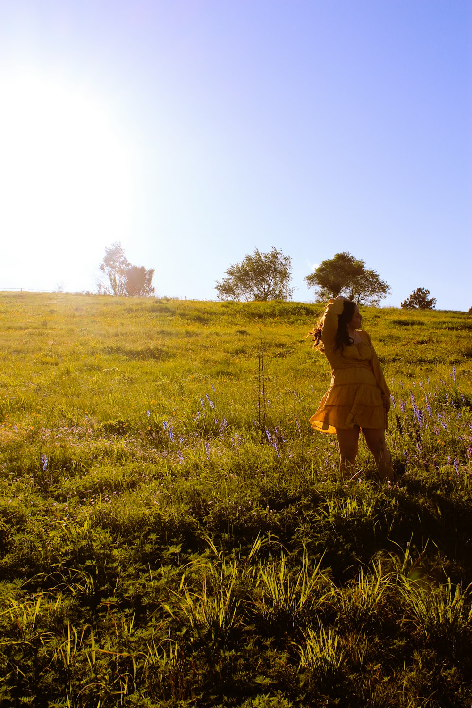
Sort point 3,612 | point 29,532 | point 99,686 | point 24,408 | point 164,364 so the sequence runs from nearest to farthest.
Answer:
1. point 99,686
2. point 3,612
3. point 29,532
4. point 24,408
5. point 164,364

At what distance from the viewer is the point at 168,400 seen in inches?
309

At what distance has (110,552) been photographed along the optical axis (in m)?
3.26

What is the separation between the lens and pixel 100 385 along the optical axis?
923 cm

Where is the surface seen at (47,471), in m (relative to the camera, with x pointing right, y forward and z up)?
(-2.34, 4.80, -1.46)

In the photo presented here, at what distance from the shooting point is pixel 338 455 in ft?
15.8

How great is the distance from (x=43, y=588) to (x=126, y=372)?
7.93m

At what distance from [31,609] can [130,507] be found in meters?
1.37

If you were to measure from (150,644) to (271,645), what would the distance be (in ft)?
2.41

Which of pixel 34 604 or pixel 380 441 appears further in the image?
pixel 380 441

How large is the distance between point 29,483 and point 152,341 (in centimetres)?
1066

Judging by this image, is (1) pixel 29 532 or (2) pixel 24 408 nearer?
(1) pixel 29 532

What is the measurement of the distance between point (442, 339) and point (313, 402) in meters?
11.6

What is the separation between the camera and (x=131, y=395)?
8227 millimetres

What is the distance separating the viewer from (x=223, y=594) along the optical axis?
2.70m

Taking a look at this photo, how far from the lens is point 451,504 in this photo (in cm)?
373

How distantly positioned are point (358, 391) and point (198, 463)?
215 centimetres

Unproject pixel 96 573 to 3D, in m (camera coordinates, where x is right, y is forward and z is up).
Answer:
(-1.07, 2.96, -1.69)

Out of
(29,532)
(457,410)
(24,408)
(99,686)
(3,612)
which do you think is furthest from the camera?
(24,408)

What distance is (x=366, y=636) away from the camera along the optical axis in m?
2.40

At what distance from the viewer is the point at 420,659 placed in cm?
216

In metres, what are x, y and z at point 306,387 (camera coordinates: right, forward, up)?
(1.58, 8.62, -0.75)

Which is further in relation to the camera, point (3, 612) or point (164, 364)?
point (164, 364)
